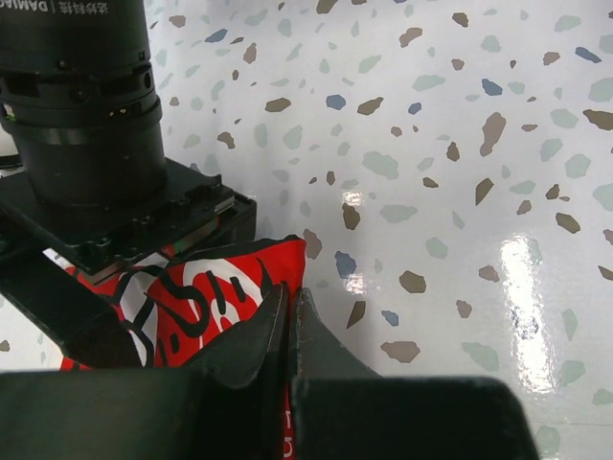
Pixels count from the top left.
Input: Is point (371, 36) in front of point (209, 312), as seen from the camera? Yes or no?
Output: No
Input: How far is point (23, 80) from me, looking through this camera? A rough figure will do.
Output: 125 millimeters
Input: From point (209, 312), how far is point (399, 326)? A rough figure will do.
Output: 109 millimeters
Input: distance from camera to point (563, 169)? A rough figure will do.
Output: 214 millimeters
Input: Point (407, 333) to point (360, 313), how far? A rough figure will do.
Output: 29 millimeters
